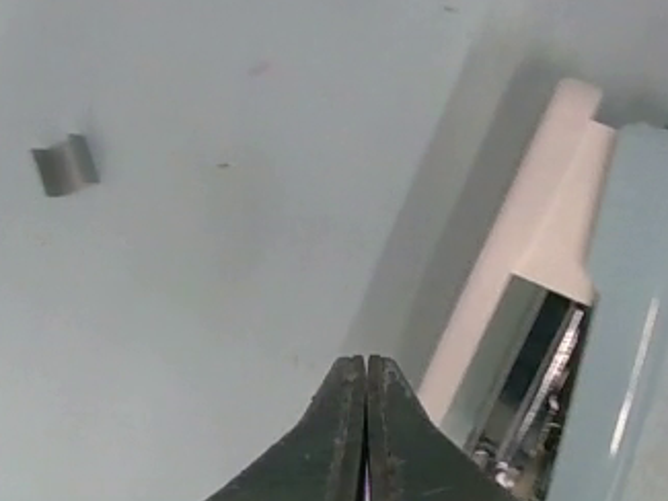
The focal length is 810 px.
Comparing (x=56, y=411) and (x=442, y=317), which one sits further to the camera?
(x=56, y=411)

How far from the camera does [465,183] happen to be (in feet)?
0.658

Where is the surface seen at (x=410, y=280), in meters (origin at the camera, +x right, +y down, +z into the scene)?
(0.019, 0.007, 0.207)

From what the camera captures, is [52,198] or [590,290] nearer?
[590,290]

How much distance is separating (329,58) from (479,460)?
4.19 inches

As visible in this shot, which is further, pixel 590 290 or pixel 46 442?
pixel 46 442

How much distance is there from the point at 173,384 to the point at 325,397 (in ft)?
0.391

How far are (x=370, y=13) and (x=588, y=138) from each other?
0.065m

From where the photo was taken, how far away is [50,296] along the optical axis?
0.237 meters

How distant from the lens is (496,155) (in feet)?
0.649

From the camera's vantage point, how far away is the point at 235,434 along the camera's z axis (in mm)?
225

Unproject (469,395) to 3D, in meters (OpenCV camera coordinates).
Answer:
(0.031, 0.033, 0.183)

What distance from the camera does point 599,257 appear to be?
17.4 cm

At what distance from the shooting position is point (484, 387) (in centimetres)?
18.1

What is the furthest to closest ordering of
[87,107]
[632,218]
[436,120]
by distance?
[87,107], [436,120], [632,218]

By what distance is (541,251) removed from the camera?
0.579ft

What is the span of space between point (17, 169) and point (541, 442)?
0.165 meters

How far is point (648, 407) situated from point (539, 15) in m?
0.099

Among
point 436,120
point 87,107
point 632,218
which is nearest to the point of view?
point 632,218

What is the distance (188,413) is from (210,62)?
97mm

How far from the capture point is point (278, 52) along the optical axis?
0.693ft

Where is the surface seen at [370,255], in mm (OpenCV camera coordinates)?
(9, 1, 209)

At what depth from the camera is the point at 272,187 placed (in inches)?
8.46
